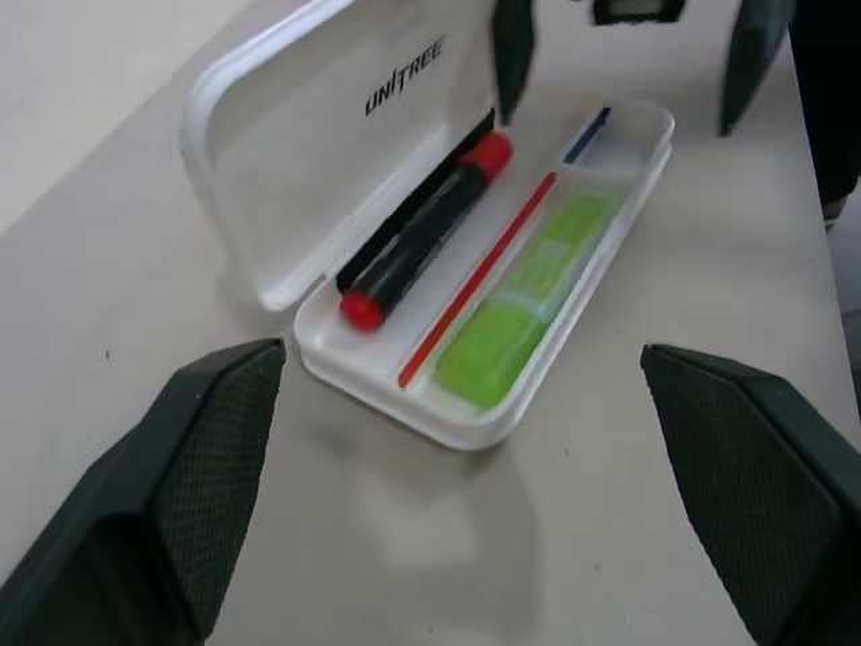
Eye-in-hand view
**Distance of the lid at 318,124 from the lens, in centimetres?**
16.3 centimetres

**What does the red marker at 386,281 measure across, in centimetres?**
1.6 centimetres

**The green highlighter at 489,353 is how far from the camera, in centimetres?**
18.1 centimetres

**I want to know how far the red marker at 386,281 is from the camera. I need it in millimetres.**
200 millimetres

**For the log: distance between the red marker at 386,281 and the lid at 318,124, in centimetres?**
6.2 centimetres

